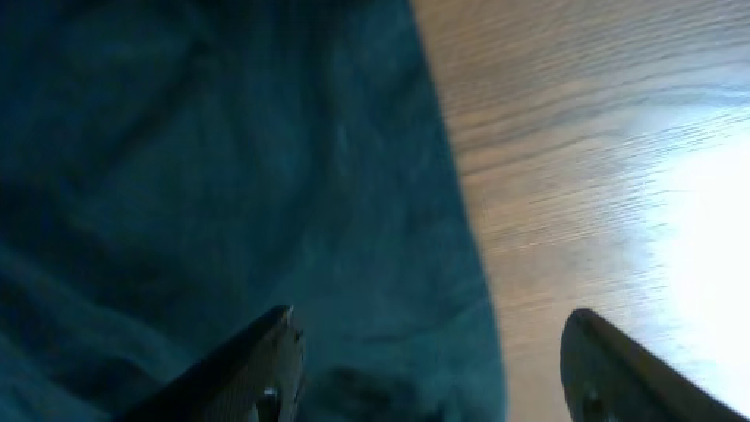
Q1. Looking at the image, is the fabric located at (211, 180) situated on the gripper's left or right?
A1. Left.

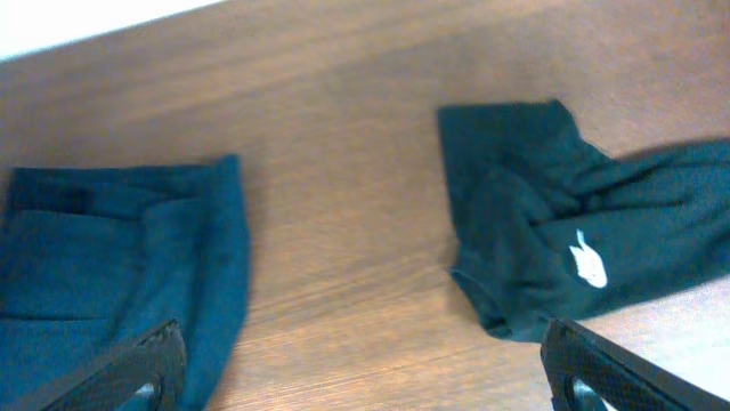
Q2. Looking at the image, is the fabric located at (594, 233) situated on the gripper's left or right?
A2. Right.

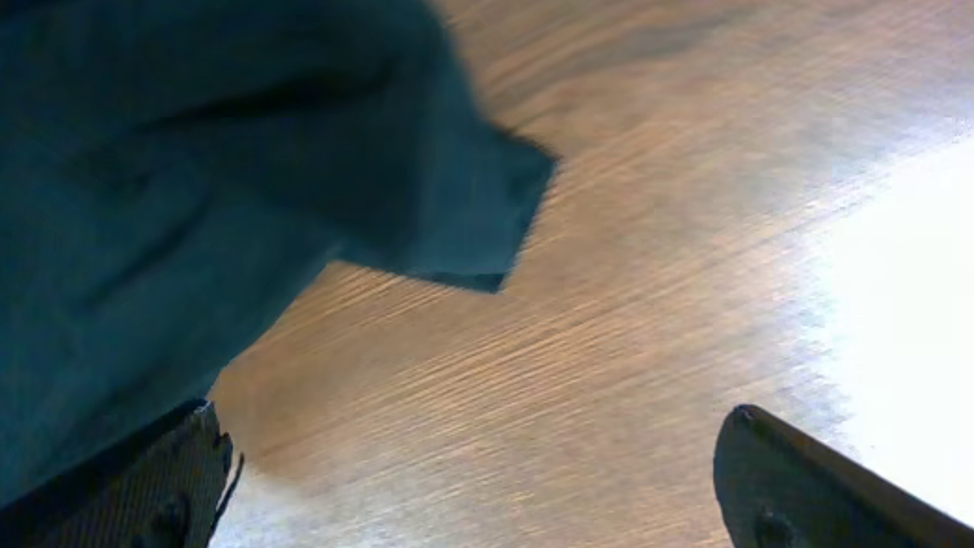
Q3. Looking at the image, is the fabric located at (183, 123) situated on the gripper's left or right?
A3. Left.

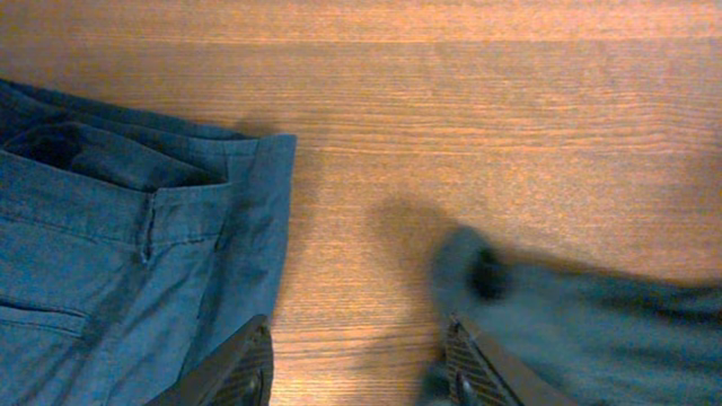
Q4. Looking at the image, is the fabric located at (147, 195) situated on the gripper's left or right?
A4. Left.

